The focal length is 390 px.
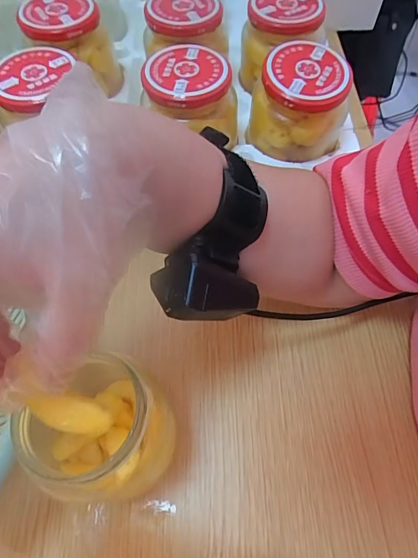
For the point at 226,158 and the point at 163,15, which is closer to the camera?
the point at 226,158

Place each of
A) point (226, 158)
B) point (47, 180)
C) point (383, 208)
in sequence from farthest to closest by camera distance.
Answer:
point (383, 208)
point (226, 158)
point (47, 180)

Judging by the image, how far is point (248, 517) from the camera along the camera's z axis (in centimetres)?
27.2

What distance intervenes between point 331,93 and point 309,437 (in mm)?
266

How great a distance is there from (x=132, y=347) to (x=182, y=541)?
0.15 m

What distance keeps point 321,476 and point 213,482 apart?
0.08 metres

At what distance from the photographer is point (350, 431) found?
29.4 centimetres

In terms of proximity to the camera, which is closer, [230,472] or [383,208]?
[383,208]

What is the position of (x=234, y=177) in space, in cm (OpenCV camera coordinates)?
(1.5, -5.7, 22.1)

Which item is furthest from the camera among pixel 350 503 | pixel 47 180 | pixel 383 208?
pixel 350 503

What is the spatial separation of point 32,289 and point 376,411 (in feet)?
0.89

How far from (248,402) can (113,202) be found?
216 mm

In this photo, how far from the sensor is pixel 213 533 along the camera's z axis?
0.880 ft

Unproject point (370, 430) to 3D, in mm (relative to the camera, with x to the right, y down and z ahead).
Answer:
(128, 120, 293)

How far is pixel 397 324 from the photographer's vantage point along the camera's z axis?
1.116 ft

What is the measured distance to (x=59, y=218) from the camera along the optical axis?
0.14 m

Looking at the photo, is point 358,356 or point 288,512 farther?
point 358,356

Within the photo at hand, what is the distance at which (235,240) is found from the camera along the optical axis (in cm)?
23.3

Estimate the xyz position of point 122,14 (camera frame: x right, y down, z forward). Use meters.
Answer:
(-0.104, -0.320, 0.491)

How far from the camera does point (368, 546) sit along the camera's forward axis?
0.26 metres

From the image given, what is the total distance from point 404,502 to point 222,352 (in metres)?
0.18

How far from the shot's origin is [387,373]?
31.7cm

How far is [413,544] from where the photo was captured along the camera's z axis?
0.26 m
